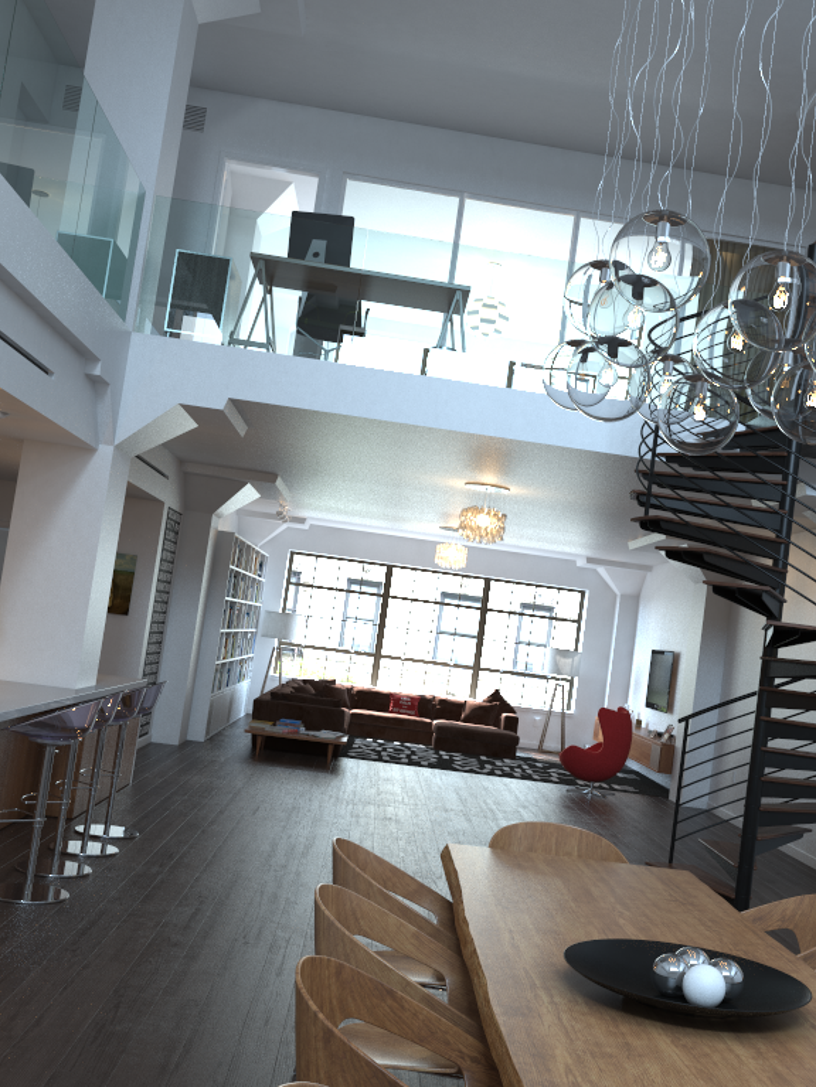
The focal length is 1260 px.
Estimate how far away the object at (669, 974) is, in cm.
300.0
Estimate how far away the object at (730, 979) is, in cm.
300.1
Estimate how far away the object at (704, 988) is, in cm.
292.0
